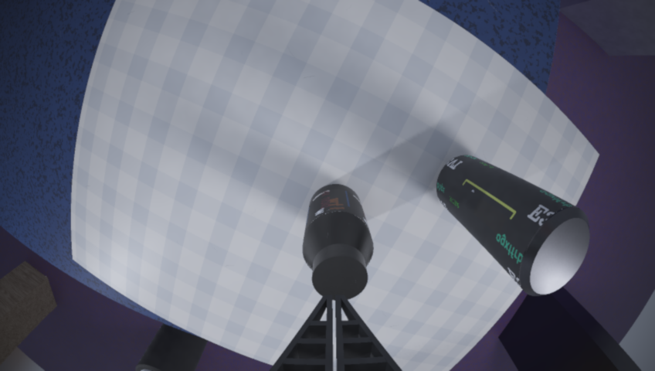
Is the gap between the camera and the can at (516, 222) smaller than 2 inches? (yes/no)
no
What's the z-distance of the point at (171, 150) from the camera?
I'd say 8.8 inches.
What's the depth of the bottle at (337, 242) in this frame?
I'd estimate 6.0 inches.
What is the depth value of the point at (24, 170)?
Depth: 9.0 inches.
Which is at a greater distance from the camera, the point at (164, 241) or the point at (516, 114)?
The point at (164, 241) sits farther back.
